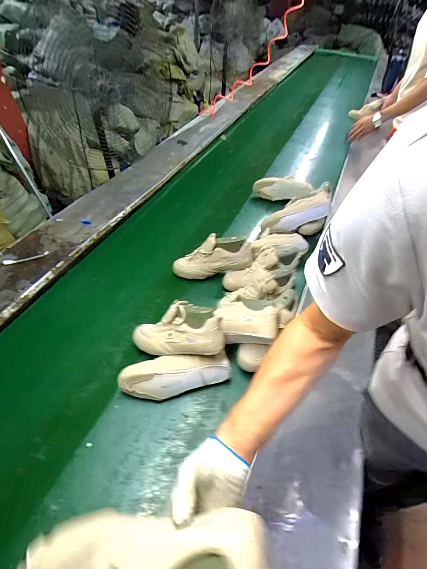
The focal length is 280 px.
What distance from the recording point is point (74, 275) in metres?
0.942

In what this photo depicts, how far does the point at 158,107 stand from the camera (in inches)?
90.58

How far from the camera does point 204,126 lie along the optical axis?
168.3 cm

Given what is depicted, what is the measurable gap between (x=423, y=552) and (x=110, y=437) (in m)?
1.277

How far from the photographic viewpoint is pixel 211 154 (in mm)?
1657

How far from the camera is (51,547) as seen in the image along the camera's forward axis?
35.7 cm

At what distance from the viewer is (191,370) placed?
2.331ft

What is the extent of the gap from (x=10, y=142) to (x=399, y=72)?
2.701m

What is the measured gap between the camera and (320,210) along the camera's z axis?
1086 mm

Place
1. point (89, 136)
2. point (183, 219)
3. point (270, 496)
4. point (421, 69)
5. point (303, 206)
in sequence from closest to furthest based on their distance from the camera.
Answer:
point (270, 496)
point (303, 206)
point (183, 219)
point (421, 69)
point (89, 136)

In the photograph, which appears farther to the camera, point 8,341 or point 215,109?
point 215,109

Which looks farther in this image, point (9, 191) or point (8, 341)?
point (9, 191)

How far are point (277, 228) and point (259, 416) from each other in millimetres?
818

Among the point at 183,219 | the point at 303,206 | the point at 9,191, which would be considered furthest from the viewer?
the point at 9,191

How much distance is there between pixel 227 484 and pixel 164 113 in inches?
107.21

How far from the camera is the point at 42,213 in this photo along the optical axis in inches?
72.72

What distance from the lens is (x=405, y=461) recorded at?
540 mm

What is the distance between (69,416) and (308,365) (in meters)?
0.595

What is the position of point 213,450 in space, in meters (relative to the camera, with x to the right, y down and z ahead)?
(0.000, 0.249, 0.423)

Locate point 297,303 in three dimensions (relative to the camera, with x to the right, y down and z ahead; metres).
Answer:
(0.252, 0.056, 0.847)

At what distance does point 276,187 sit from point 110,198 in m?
0.742

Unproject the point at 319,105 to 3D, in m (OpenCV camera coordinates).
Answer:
(0.804, -1.358, 2.137)
